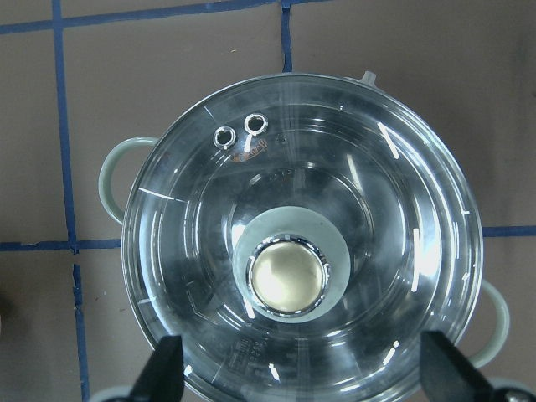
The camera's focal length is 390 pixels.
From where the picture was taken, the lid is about 0.22 meters away.
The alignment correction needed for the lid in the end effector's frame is 0.01 meters to the right and 0.03 meters up.
